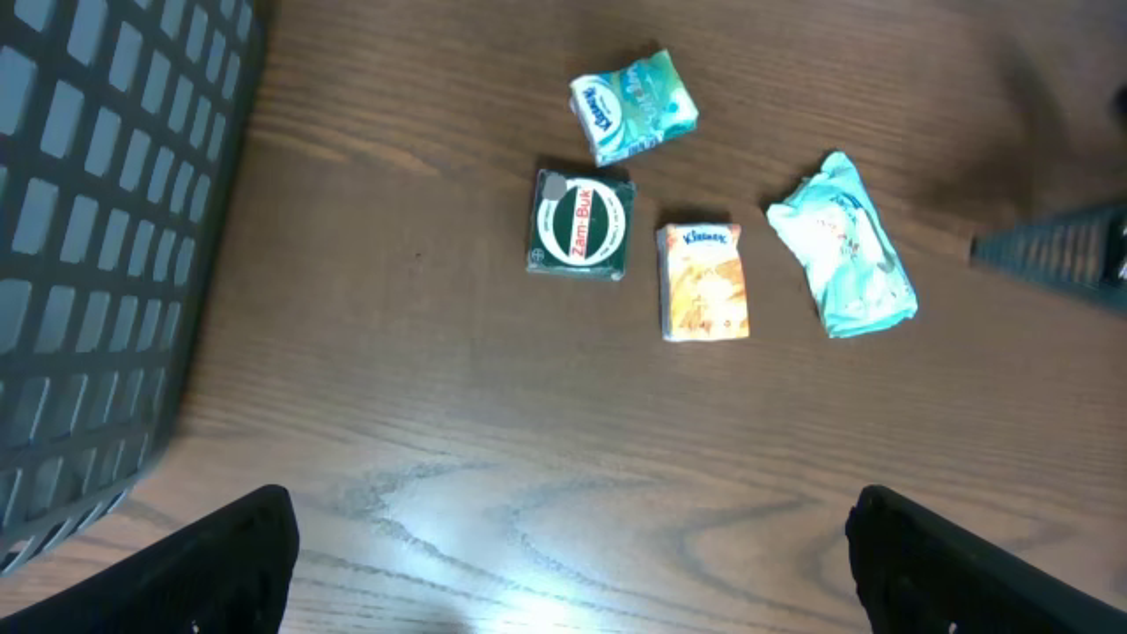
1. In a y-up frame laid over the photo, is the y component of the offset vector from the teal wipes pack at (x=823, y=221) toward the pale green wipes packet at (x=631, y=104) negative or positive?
positive
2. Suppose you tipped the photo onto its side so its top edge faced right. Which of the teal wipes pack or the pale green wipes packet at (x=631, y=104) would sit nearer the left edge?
the teal wipes pack
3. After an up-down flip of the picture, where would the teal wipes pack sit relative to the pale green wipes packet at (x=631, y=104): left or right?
right
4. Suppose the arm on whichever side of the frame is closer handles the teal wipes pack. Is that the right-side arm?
yes
